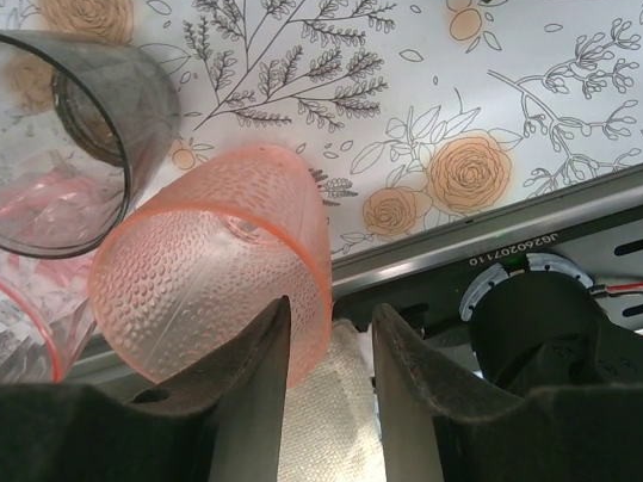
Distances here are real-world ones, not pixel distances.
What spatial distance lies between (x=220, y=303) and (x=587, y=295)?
0.159 m

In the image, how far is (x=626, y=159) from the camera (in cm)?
21.2

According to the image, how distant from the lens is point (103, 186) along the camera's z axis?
218 mm

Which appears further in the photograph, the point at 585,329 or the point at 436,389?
the point at 585,329

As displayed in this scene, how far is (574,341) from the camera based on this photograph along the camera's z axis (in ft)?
0.512

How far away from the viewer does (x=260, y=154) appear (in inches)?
7.92

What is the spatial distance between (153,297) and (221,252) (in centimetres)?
4.5

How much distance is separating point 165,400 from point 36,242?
0.121m

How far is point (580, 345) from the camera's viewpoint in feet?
0.510

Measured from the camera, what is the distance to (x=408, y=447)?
0.238 ft

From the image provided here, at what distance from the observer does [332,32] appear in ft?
0.645

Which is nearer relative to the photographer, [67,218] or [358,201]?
[67,218]

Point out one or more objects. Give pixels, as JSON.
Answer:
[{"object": "pink glass", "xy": [0, 314]}, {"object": "grey glass", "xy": [42, 135]}]

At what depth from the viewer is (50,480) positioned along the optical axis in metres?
0.032

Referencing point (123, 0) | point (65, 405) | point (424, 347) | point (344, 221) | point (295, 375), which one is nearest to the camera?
point (65, 405)

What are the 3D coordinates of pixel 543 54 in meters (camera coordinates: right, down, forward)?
(0.093, -0.078, 0.194)

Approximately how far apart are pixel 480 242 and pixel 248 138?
125mm

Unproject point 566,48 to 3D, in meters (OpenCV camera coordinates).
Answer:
(0.102, -0.080, 0.192)
